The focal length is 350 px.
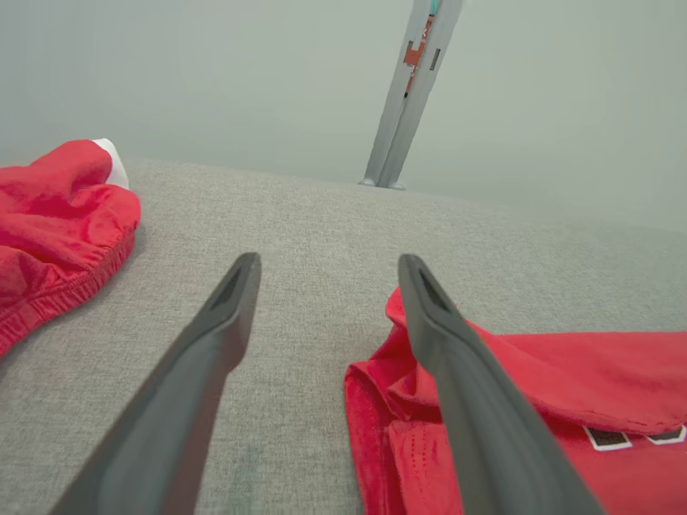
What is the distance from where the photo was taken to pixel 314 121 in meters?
0.64

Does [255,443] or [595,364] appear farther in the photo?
[595,364]

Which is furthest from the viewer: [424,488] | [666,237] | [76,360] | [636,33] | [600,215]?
[600,215]

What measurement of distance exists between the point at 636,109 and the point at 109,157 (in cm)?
94.9

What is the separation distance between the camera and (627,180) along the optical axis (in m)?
0.85

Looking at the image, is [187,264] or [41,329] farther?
[187,264]

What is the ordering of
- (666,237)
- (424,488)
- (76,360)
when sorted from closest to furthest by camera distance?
(424,488) → (76,360) → (666,237)

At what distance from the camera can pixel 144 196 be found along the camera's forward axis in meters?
0.29

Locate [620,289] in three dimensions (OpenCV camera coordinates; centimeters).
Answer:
(26.5, 3.0, 34.7)

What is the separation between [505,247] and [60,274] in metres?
0.36

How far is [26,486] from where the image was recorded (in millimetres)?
128

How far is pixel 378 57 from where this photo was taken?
590 mm

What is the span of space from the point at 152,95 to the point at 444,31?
0.51 metres

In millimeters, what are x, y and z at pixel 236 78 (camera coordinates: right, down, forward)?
(-182, -306, 572)

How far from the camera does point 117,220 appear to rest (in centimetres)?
21.1

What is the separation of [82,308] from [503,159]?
0.78m

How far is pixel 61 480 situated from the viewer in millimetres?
133

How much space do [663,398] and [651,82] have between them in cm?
75.9

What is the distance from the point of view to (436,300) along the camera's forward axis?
90 millimetres

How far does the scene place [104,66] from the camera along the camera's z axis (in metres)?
0.53

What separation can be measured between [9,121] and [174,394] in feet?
2.57

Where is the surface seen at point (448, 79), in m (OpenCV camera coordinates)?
(0.189, -0.324, 0.633)

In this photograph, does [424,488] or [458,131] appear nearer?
[424,488]
